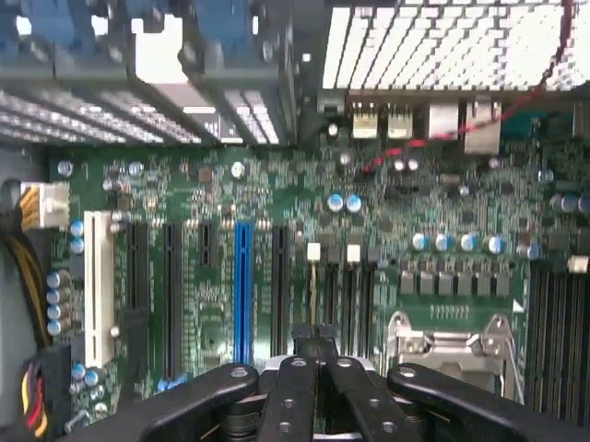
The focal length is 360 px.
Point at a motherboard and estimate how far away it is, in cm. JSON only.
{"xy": [197, 250], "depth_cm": 20.8}
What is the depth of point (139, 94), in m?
0.114
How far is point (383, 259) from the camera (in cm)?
20.4
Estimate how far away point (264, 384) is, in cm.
10.2
